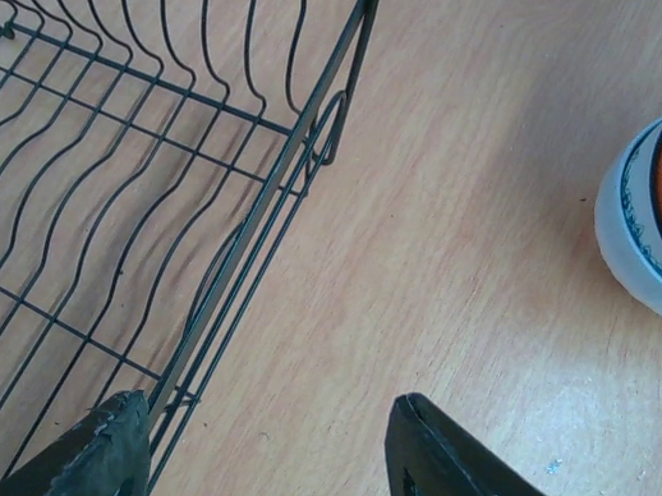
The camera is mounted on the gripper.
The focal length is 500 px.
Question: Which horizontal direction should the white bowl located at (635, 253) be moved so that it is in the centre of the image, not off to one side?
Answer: Left.

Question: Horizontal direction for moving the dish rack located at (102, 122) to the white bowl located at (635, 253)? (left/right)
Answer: Right.

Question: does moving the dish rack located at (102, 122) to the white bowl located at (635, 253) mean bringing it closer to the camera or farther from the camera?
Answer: Closer.

